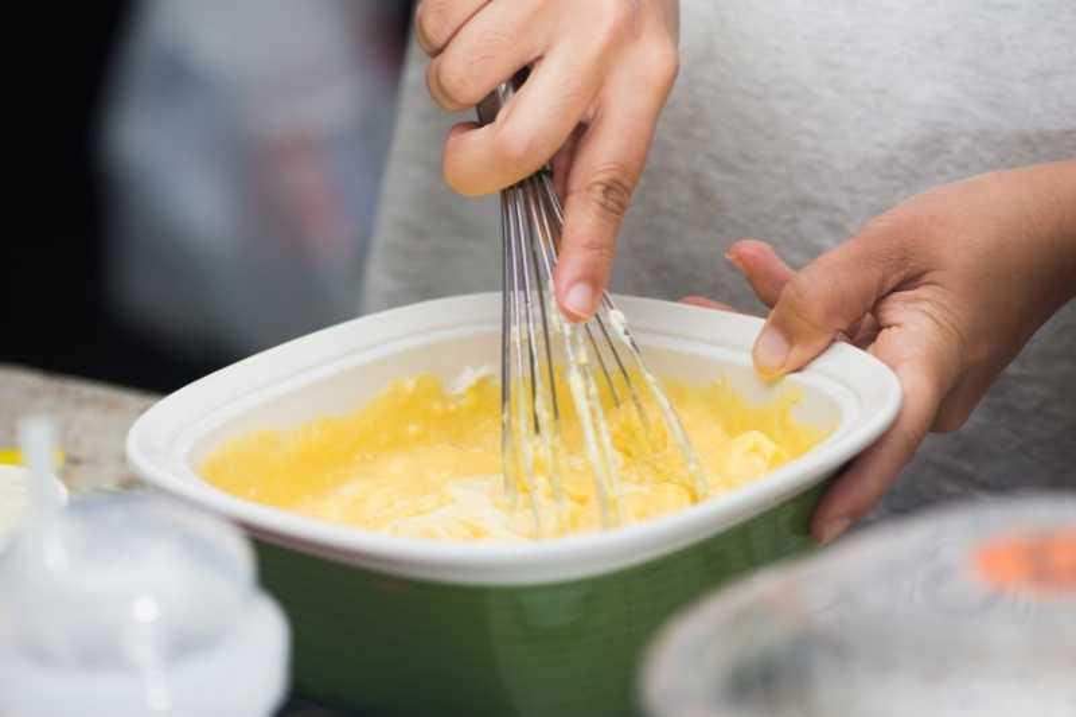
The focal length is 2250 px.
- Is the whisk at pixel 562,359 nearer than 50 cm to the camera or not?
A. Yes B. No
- B
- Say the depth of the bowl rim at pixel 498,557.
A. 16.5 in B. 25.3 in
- B
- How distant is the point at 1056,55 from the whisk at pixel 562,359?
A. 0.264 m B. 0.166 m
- A
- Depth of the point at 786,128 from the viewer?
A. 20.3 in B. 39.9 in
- B
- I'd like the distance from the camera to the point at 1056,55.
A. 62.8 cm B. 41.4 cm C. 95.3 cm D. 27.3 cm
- C
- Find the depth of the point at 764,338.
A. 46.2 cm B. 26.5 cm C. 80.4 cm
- C
